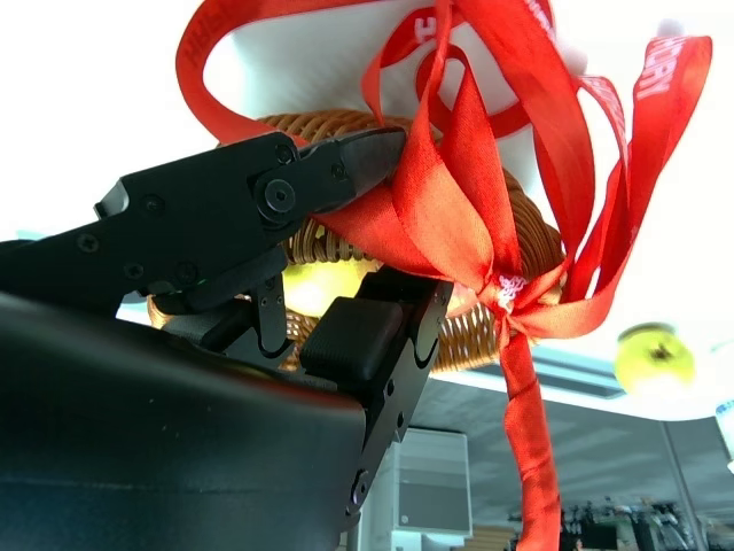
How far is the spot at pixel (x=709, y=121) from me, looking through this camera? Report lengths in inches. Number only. 8.7
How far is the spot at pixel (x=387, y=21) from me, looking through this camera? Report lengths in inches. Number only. 7.3
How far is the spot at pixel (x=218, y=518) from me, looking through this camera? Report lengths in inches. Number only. 2.8
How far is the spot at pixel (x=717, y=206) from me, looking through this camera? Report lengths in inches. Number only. 10.7
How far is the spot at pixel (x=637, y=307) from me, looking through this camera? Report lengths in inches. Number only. 14.5
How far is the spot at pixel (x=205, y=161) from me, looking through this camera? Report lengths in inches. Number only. 3.4
